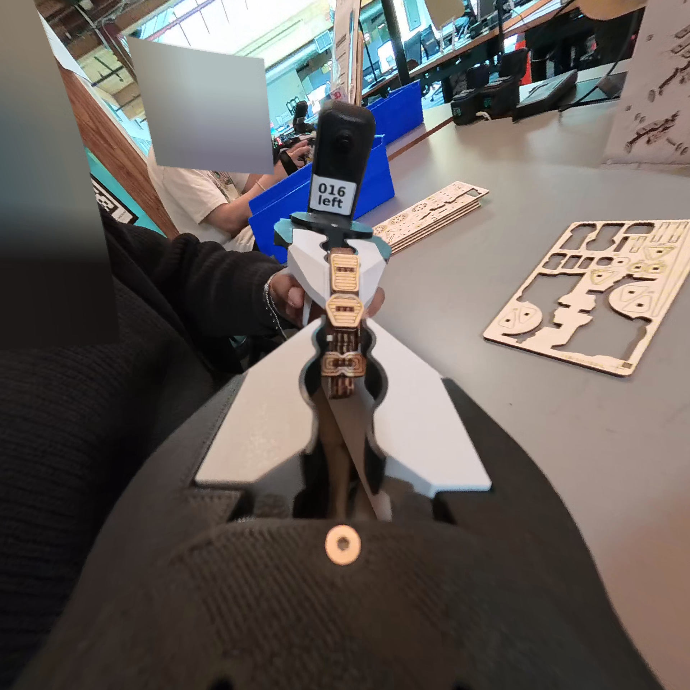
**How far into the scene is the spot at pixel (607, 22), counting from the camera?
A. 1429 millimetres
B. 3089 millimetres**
A

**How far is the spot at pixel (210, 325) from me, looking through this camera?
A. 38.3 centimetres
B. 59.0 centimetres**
A

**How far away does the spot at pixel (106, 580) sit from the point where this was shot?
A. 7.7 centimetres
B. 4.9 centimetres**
B

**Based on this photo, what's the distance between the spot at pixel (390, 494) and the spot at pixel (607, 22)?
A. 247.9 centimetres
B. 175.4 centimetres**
A

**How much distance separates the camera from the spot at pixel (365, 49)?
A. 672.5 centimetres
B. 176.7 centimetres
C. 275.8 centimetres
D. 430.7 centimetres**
D

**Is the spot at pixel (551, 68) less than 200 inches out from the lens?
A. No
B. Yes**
B

